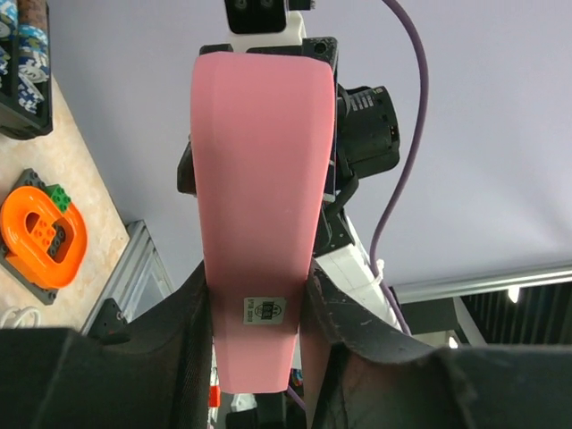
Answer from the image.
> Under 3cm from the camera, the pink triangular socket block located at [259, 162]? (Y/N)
N
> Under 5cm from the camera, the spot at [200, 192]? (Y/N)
N
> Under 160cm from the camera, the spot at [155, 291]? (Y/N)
Y
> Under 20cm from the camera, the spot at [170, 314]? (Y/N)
Y
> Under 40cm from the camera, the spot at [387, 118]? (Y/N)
Y
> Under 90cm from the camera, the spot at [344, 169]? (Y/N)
Y
